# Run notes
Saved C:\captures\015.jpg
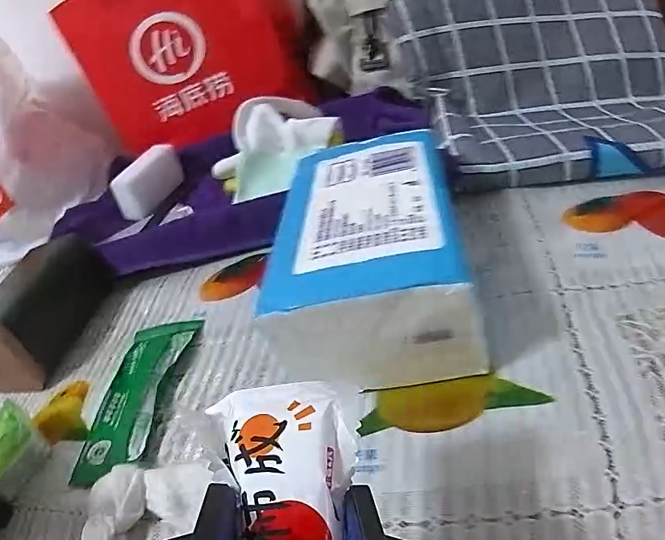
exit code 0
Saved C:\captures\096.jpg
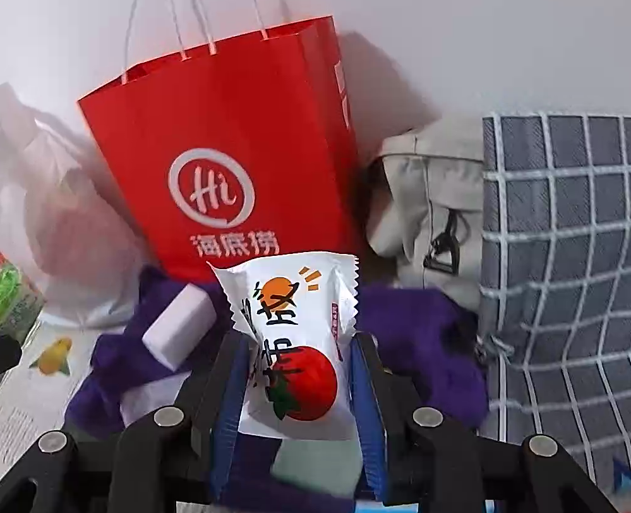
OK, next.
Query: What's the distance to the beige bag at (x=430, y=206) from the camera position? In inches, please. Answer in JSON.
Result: {"result_in": 13.0}
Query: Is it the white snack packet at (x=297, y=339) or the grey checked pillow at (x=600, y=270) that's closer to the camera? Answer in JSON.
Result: {"result": "white snack packet"}
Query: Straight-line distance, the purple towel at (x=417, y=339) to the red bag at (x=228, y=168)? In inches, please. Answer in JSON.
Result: {"result_in": 8.8}
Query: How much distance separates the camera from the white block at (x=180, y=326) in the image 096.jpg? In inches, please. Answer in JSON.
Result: {"result_in": 14.4}
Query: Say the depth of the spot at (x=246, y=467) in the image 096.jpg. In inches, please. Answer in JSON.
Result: {"result_in": 11.3}
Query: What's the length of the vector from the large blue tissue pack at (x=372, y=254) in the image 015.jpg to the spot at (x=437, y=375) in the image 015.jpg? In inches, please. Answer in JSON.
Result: {"result_in": 2.4}
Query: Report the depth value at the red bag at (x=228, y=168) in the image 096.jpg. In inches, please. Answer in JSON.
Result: {"result_in": 12.7}
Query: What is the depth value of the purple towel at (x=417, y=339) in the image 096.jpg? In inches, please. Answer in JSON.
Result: {"result_in": 13.1}
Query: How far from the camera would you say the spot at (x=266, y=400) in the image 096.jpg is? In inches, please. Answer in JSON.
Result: {"result_in": 4.6}
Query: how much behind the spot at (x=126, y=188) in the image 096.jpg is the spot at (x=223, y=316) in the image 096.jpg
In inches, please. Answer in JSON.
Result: {"result_in": 2.3}
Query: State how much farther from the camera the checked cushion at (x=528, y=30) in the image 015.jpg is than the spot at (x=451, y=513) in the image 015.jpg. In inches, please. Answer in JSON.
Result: {"result_in": 9.0}
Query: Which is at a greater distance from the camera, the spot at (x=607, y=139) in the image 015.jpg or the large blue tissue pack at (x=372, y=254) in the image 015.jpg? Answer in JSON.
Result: {"result": "spot at (x=607, y=139) in the image 015.jpg"}
